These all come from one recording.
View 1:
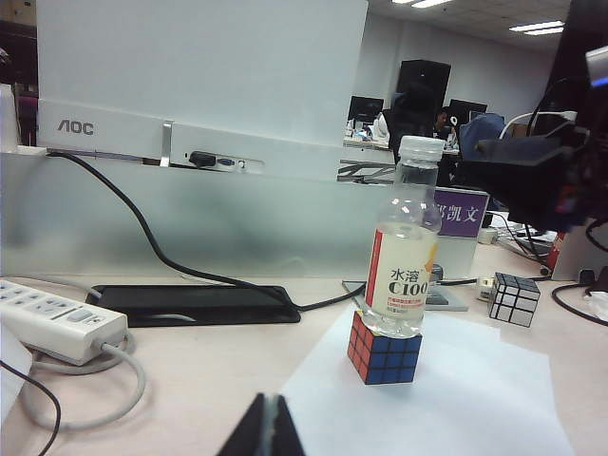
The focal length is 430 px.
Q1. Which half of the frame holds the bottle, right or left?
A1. Right.

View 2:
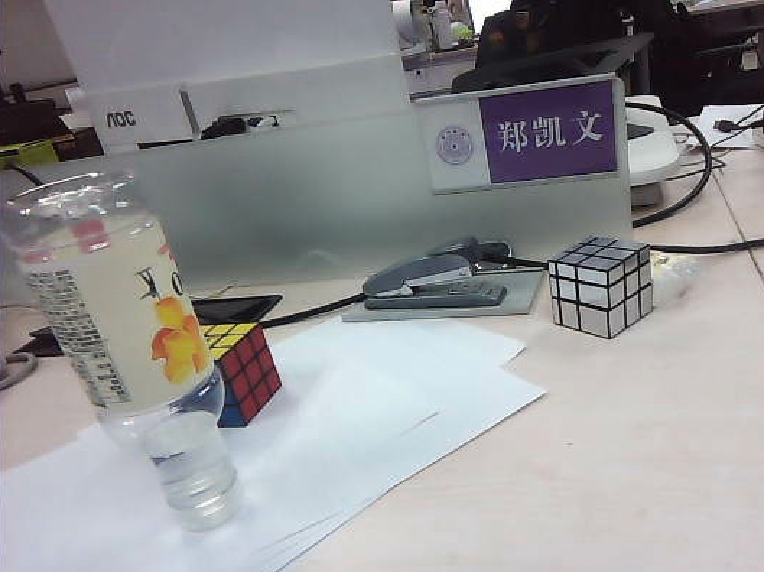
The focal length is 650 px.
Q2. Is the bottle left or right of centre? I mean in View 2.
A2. Left.

